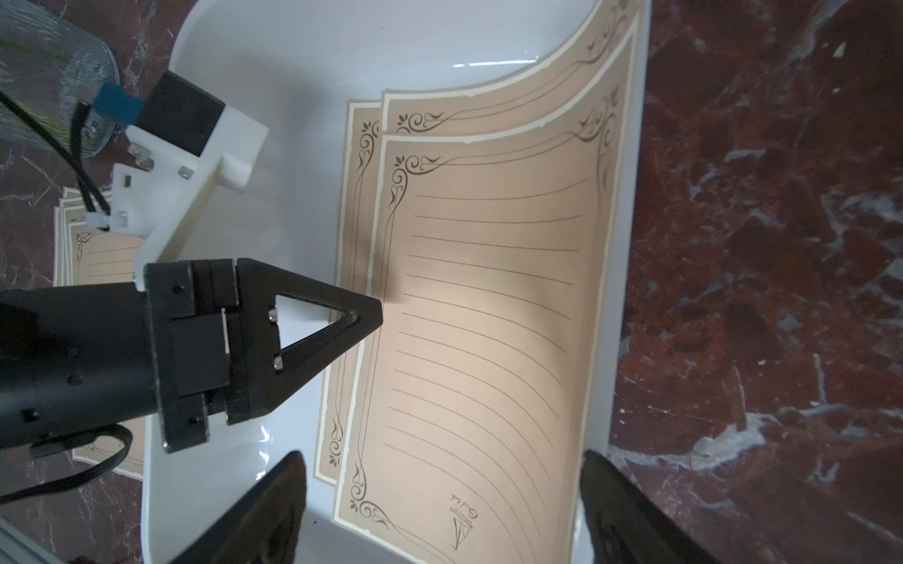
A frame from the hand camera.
tcp to the paper at pixel (456, 486) along the approach axis, how far
Measure in millimetres. No need to be exact. Don't use digits.
fifty-nine millimetres
How far is the paper at pixel (456, 486) displaced sideways from the gripper fingers? Measure in millimetres. No need to be exact. Don't use digits.
right by eight millimetres
wrist camera vertical offset from the tool axis to the paper at pixel (456, 486)
Measure in millimetres. No need to be exact. Don't use digits.
down by one hundred one millimetres
